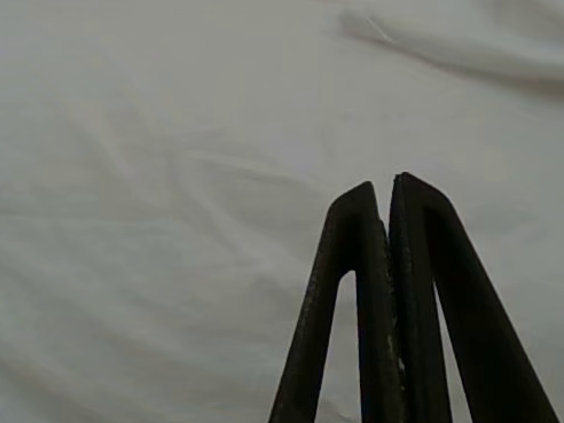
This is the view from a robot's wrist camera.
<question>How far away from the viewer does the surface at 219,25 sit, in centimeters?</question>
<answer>Around 47.0 cm.</answer>
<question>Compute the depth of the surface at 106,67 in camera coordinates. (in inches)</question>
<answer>Around 17.8 in.</answer>
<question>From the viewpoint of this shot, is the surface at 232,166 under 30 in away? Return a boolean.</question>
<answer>True</answer>
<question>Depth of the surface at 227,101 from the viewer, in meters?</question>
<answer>Around 0.435 m.</answer>
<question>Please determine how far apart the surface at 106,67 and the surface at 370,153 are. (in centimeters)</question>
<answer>Around 16.8 cm.</answer>
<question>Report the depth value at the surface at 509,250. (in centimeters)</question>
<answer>Around 38.5 cm.</answer>
